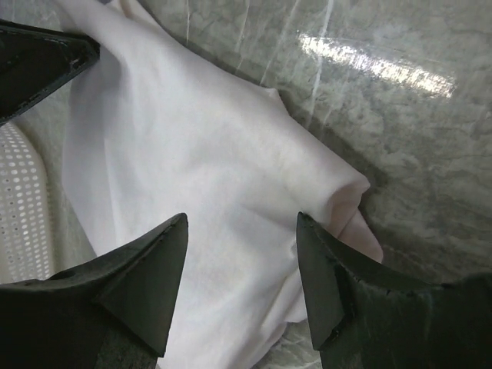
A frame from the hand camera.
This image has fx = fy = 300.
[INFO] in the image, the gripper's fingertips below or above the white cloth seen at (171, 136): below
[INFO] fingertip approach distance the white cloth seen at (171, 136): 5.6 cm
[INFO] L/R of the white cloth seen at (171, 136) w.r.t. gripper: left
